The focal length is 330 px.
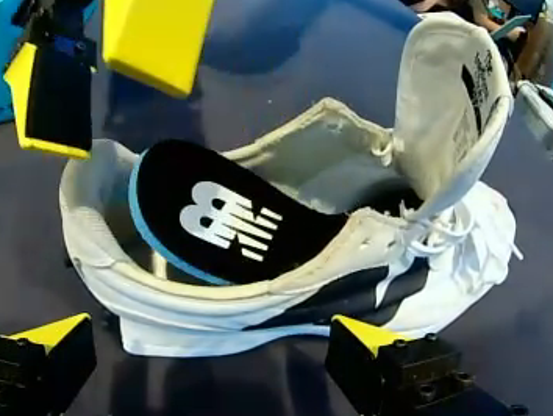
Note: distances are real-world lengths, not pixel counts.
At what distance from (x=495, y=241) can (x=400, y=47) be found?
1.245ft

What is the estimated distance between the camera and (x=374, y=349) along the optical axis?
0.080 m

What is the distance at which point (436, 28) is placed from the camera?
0.103 m

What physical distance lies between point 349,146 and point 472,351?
180 mm

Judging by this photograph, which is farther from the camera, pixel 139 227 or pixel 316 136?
pixel 316 136

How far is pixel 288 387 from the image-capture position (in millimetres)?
175

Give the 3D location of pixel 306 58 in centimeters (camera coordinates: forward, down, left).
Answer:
(38.3, -18.4, -4.4)

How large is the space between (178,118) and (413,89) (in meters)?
0.225

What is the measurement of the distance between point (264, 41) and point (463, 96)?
350 mm

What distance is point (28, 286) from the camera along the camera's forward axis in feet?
0.592

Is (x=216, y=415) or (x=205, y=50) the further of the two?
(x=205, y=50)

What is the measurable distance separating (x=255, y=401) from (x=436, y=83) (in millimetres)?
185

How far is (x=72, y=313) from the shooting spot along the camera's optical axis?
178mm

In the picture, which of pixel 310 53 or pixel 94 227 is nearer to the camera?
pixel 94 227

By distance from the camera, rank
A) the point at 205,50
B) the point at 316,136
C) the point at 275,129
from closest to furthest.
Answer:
the point at 316,136 → the point at 275,129 → the point at 205,50

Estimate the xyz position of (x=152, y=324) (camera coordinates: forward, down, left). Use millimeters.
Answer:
(145, 57, 58)

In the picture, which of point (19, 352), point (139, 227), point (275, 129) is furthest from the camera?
point (275, 129)

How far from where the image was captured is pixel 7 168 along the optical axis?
23.5 centimetres

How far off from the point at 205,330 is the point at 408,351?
0.107m

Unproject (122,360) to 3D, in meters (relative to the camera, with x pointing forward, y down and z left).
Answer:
(0.168, 0.094, 0.088)

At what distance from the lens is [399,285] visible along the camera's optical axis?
0.503ft

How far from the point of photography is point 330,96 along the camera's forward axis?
339 mm

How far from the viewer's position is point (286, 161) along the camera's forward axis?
0.162 metres
